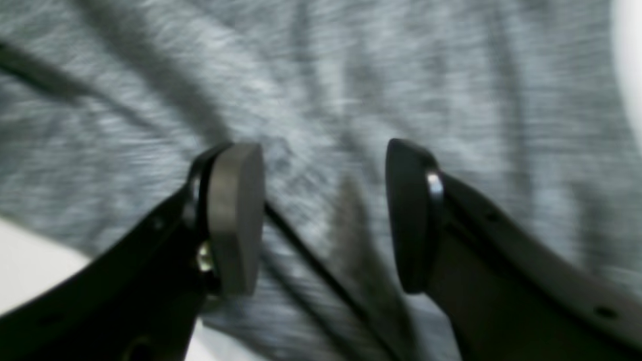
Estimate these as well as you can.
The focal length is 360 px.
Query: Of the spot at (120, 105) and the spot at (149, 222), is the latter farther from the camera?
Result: nope
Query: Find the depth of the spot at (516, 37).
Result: Maybe 0.133 m.
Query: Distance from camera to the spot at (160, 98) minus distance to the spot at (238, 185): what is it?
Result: It's 0.046 m farther away.
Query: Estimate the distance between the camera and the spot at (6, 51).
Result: Somewhere near 0.130 m.
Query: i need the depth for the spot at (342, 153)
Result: About 0.128 m from the camera.
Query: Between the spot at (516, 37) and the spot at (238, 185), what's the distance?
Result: Roughly 0.118 m.
